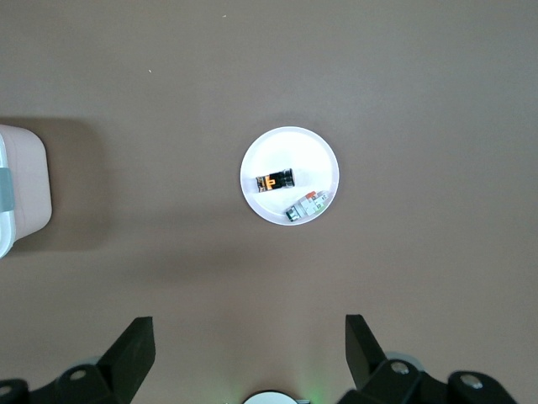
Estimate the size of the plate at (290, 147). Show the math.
True size: about 18.4 cm
Edge pixels: (290, 126), (290, 225)
Size in pixels = 225 - 126 = 99 px
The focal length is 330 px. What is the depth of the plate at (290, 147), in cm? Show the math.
Distance = focal length * true size / size in pixels = 330 * 18.4 / 99 = 61.3 cm
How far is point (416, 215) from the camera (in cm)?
63.7
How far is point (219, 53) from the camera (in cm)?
58.9
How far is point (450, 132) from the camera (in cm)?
61.1
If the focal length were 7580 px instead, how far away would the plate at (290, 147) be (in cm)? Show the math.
Distance = focal length * true size / size in pixels = 7580 * 18.4 / 99 = 1408.8 cm
